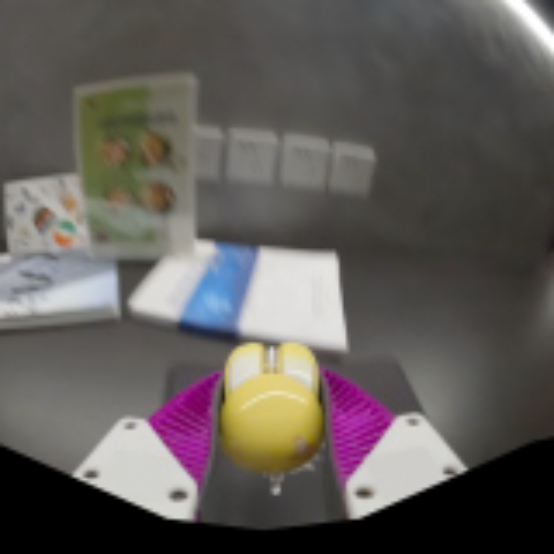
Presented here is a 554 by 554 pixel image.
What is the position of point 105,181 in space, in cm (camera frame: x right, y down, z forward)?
(-28.9, -15.7, 43.5)

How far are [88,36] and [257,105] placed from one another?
1.237 feet

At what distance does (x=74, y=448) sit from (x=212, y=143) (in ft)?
1.690

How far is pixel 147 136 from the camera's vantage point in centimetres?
41.0

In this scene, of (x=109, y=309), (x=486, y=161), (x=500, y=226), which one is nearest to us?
(x=109, y=309)

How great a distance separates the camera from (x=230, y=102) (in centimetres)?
47.2

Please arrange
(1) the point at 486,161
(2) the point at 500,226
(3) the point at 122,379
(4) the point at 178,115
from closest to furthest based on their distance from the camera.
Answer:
(3) the point at 122,379
(4) the point at 178,115
(1) the point at 486,161
(2) the point at 500,226

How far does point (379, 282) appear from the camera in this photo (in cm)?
59.4

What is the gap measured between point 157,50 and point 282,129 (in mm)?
283

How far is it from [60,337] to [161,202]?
10.81 inches

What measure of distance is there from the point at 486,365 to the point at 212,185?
0.593 metres

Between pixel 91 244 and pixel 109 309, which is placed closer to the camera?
pixel 109 309

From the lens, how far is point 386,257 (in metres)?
0.691

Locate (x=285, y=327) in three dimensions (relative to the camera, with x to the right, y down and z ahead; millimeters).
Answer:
(12, 67, 399)

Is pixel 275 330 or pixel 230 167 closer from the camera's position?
pixel 275 330

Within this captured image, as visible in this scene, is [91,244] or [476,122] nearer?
[91,244]

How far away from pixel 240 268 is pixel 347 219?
27.3 cm

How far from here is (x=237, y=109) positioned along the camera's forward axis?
18.93 inches

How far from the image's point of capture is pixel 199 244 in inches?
21.94

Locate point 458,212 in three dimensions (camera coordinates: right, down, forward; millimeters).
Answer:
(482, -159, 682)

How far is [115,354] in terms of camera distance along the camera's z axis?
32.8cm

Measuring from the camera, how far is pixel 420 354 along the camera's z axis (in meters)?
0.416

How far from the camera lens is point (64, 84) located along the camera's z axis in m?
0.376
